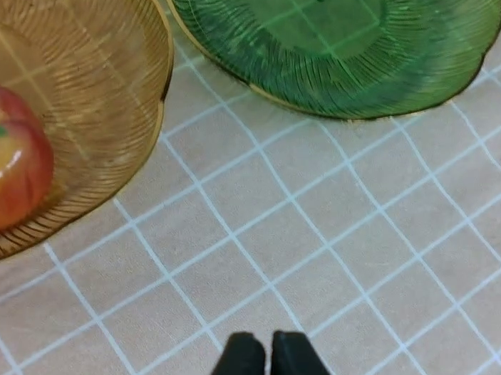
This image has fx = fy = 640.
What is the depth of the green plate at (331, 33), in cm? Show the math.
True span ≈ 21.2 cm
Edges: (188, 37), (496, 37)
Apparent span = 496 - 188 = 308 px
Depth = focal length * true span / apparent span = 640 * 21.2 / 308 = 44.1 cm
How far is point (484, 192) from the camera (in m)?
0.447
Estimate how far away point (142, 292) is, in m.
0.372
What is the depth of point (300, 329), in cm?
38.7
